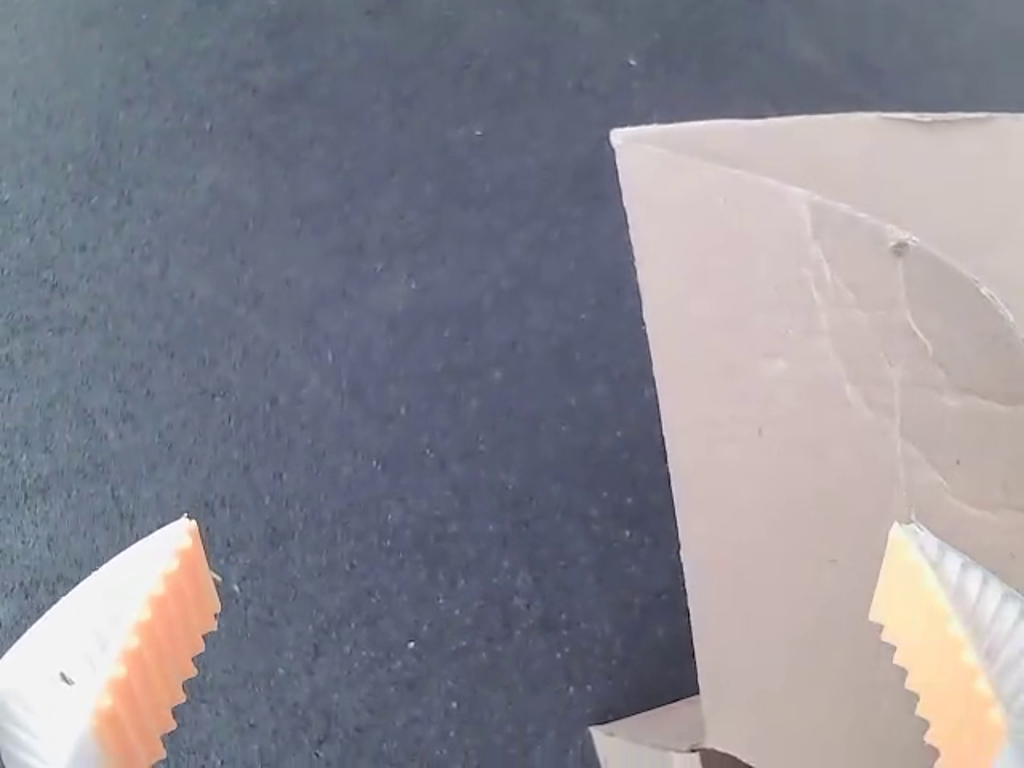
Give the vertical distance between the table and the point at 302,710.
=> It's 0 mm up.
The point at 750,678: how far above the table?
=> Its height is 89 mm.
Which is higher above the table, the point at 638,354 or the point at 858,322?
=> The point at 858,322 is higher.
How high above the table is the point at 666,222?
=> It's 112 mm up.
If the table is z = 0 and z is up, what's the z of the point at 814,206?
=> It's 121 mm up.
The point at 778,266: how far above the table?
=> Its height is 117 mm.
